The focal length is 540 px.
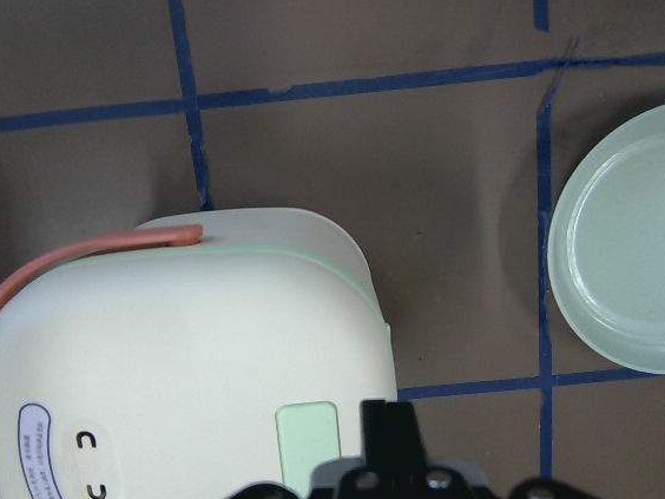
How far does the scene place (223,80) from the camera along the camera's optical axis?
373mm

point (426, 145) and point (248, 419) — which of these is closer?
point (248, 419)

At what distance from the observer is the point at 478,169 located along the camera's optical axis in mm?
384

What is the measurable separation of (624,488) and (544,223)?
24.2 centimetres

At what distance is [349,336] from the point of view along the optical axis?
231 mm

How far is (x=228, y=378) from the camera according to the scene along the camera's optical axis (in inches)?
9.01

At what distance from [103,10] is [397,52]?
7.82 inches

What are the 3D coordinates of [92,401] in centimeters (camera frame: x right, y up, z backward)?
(-9.9, -6.3, -23.1)

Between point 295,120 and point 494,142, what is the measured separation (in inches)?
5.55

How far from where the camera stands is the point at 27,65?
373 mm

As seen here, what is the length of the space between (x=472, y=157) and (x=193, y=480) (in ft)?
0.88

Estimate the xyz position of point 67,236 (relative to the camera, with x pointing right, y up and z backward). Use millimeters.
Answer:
(-194, 10, -405)

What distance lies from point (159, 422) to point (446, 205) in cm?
24.5

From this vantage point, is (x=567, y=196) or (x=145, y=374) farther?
(x=567, y=196)

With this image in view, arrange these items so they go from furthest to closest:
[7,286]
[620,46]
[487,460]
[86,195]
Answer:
1. [487,460]
2. [86,195]
3. [620,46]
4. [7,286]

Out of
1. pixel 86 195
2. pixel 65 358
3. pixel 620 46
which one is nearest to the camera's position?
pixel 65 358

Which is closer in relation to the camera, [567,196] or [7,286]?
[7,286]

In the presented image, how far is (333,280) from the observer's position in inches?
9.39

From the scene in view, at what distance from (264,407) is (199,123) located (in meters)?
0.22

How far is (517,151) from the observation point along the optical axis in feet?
1.25

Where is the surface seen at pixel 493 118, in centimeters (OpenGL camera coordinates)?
(11.2, 9.1, -37.5)

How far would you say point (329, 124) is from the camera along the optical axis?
37.8 cm

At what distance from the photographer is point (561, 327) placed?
0.41 m
